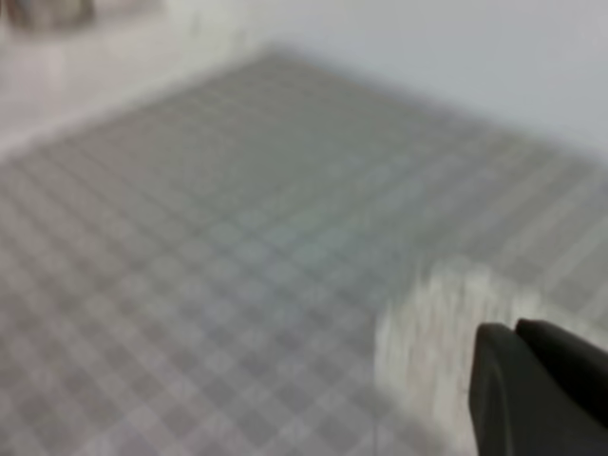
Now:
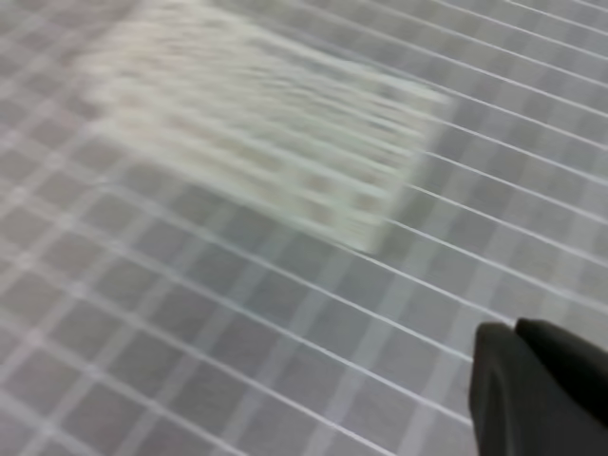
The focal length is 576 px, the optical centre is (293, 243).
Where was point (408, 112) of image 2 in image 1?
out of view
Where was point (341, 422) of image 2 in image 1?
out of view
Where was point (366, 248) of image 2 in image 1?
out of view
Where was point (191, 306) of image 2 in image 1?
out of view
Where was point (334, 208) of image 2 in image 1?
out of view
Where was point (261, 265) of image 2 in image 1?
out of view
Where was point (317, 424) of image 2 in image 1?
out of view
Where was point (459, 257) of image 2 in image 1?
out of view
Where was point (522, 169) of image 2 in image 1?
out of view
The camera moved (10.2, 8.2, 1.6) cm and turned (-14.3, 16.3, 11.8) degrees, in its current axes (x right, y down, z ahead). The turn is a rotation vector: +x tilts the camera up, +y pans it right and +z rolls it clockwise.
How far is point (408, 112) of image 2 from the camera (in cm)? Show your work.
Match in image 1: out of view, so can't triangulate
Estimated depth ≈ 48.3 cm
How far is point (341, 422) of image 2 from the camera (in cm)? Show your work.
Match in image 1: out of view, so can't triangulate
Estimated depth ≈ 33.9 cm
